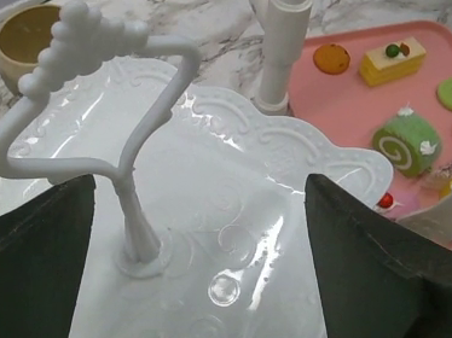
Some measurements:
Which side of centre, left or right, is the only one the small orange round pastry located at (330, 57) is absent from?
left
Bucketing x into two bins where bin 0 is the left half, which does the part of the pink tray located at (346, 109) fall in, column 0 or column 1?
column 1
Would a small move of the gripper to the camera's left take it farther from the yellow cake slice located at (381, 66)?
yes
